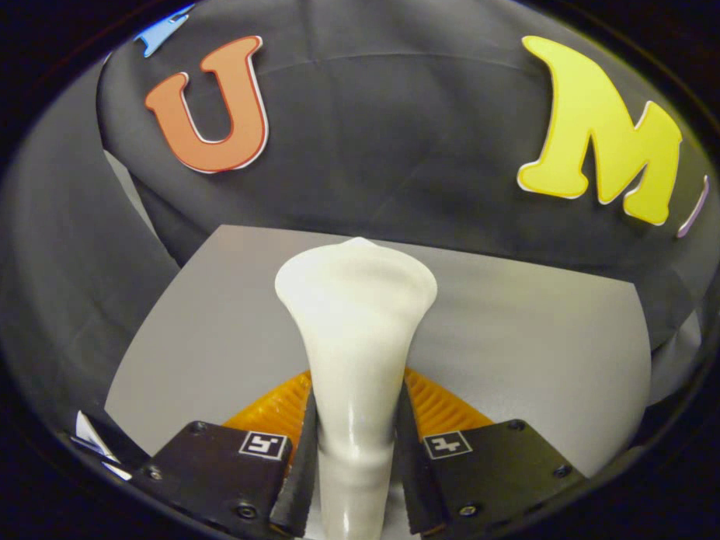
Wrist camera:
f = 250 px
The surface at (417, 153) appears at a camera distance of 27.9 centimetres.
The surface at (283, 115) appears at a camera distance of 25.6 centimetres.
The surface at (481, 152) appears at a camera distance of 25.5 centimetres.
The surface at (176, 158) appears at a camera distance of 31.9 centimetres.
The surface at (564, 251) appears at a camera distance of 34.0 centimetres.
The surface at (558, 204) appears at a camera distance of 27.6 centimetres.
